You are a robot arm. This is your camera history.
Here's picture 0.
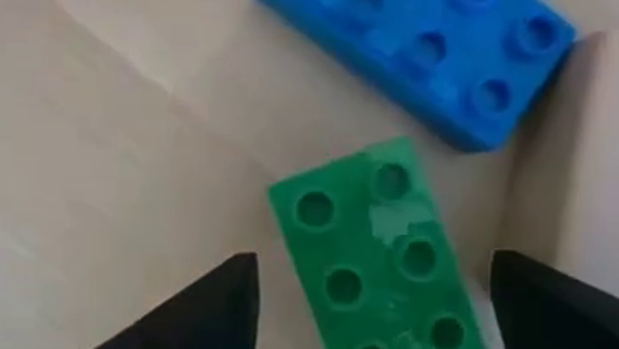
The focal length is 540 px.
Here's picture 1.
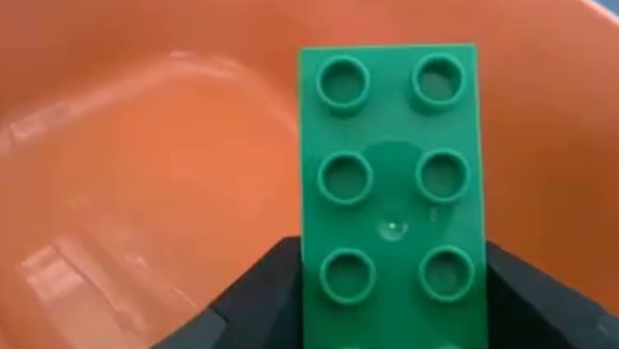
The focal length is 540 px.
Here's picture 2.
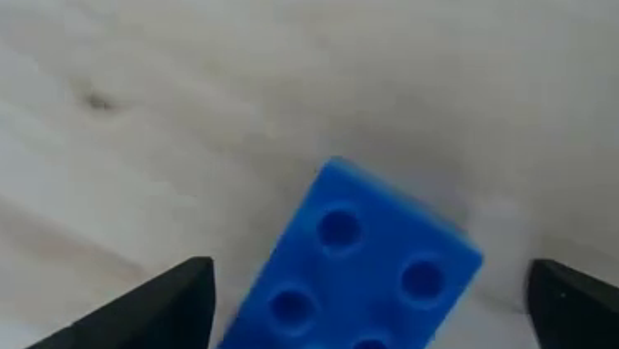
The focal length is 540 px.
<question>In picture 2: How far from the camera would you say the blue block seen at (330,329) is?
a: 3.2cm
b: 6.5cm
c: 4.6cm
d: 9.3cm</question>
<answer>d</answer>
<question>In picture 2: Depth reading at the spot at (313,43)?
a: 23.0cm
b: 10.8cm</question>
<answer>b</answer>
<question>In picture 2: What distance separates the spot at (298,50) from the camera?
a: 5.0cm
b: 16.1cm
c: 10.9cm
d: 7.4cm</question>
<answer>c</answer>
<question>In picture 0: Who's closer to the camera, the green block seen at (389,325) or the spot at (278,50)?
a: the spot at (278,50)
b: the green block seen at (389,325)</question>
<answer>b</answer>
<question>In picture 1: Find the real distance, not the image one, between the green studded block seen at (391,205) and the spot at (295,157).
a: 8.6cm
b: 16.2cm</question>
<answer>b</answer>
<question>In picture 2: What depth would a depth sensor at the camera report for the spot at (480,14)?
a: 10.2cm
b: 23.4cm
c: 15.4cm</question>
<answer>a</answer>
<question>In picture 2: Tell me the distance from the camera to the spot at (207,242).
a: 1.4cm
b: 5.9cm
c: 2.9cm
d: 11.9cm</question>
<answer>d</answer>
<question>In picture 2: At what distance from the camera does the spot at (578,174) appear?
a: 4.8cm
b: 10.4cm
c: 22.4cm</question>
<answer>b</answer>
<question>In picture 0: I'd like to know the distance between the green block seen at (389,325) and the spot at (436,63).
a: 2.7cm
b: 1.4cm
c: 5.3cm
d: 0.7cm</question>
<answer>c</answer>
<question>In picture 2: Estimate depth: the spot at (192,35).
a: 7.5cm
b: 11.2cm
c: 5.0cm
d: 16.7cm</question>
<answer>b</answer>
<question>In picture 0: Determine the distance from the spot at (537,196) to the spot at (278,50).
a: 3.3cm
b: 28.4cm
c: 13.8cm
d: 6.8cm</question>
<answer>d</answer>
